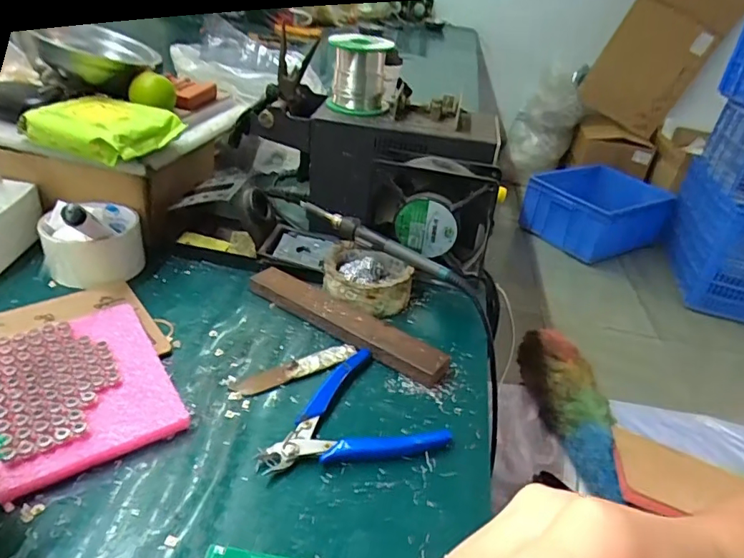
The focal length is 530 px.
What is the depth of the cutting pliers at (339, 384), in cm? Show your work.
Edges: (260, 469), (371, 357)
True size parallel to the image plane: about 11.4 cm
Size in pixels = sqrt((371 - 260)^2 + (469 - 357)^2) = 158 px
Distance = focal length * true size / size in pixels = 530 * 11.4 / 158 = 38.2 cm
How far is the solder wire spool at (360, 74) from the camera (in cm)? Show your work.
Edges: (360, 33), (360, 116)
True size parallel to the image plane: about 8.5 cm
Size in pixels = 116 - 33 = 83 px
Distance = focal length * true size / size in pixels = 530 * 8.5 / 83 = 54.3 cm
